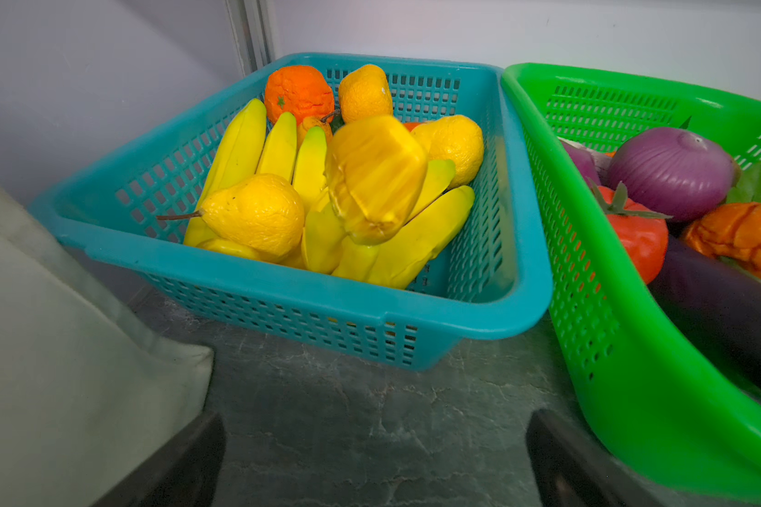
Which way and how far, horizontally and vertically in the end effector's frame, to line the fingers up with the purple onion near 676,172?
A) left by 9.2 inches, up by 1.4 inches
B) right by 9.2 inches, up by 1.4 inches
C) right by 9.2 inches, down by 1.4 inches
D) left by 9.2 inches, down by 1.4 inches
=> B)
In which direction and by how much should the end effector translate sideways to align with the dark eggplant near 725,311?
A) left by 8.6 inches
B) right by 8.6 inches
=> B)
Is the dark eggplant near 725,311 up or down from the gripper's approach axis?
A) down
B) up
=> A)
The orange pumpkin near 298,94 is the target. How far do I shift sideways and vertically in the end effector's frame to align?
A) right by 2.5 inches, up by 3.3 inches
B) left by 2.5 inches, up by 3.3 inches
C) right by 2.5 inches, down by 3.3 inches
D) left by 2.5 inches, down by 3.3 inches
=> B)
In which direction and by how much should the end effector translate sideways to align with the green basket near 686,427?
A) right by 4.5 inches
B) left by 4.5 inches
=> A)
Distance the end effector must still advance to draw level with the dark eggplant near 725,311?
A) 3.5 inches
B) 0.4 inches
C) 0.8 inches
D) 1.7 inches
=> A)
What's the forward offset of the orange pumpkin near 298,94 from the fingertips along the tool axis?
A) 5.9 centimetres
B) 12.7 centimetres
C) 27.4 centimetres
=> C)
